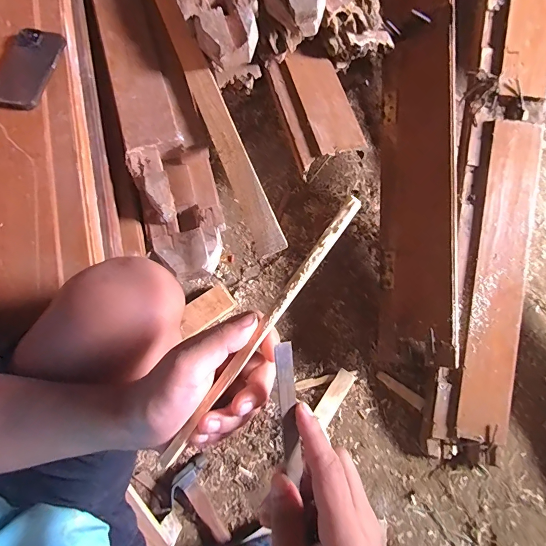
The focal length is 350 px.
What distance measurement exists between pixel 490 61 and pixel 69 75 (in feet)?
2.520

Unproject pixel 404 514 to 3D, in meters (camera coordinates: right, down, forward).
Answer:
(0.244, 0.448, 0.643)

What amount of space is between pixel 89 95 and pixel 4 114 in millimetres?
139

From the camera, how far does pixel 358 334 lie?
76.6 cm

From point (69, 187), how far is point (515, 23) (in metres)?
0.868

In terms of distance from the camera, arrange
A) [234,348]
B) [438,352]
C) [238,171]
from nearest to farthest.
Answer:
[234,348], [238,171], [438,352]

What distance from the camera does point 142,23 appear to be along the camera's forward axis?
672mm

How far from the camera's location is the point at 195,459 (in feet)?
2.191

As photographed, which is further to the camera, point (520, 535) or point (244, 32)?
point (520, 535)

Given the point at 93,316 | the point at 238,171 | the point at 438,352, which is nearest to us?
the point at 93,316

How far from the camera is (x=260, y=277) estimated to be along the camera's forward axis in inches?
30.73

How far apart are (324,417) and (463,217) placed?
0.475 m

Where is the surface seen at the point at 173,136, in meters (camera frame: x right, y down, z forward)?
(-0.166, -0.228, 0.579)

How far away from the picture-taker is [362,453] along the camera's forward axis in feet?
2.199

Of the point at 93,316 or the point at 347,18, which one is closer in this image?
the point at 93,316

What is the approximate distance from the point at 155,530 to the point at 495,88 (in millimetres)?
965

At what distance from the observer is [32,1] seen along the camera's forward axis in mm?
606

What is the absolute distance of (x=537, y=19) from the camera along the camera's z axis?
2.226 feet

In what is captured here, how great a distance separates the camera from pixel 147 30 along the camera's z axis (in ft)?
2.185

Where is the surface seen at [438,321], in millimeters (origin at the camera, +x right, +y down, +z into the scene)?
(294, 86, 618)

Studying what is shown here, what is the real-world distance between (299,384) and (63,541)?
18.07 inches

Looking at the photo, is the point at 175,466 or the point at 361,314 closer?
the point at 175,466

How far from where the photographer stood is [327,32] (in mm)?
709
